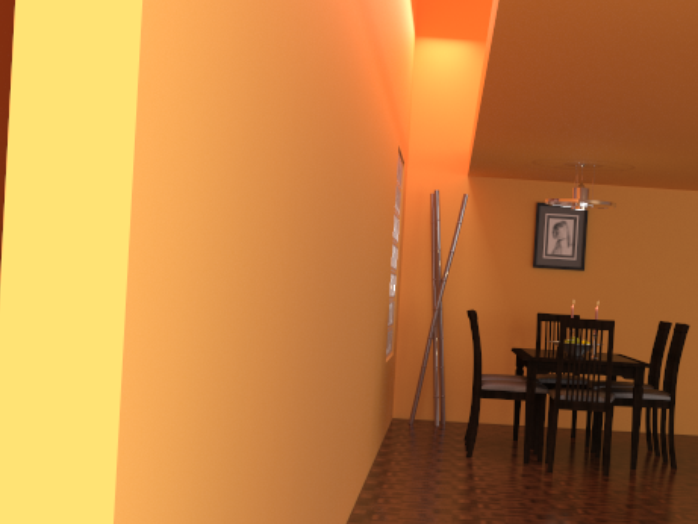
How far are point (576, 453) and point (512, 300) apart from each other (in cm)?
182

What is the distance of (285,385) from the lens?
9.26 ft

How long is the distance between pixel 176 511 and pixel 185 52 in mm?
569

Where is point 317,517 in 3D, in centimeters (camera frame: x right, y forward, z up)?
(-9, 376, -71)

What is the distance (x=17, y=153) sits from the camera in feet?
4.62

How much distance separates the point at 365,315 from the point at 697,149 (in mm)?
2349

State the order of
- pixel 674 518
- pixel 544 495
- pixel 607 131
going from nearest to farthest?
pixel 674 518 < pixel 544 495 < pixel 607 131

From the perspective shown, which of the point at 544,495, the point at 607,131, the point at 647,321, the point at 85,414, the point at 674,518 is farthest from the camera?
the point at 647,321

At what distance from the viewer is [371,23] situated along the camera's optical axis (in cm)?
484

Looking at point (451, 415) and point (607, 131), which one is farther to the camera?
point (451, 415)

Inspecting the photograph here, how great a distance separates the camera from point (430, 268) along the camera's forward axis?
9.35 meters

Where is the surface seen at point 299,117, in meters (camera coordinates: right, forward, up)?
(-0.10, 2.80, 0.30)

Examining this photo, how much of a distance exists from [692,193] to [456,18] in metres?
2.04

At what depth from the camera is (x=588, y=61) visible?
462cm

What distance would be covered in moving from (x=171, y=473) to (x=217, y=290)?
1.11ft

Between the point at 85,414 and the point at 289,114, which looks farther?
the point at 289,114

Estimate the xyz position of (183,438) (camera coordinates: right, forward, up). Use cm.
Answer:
(-21, 174, -23)

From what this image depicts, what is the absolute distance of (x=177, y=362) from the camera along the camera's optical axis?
1.68 metres

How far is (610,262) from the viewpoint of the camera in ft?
30.4

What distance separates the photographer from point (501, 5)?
3.86 m

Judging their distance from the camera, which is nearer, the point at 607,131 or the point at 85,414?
the point at 85,414

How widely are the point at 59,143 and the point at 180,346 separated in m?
0.37

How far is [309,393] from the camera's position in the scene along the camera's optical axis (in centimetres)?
335
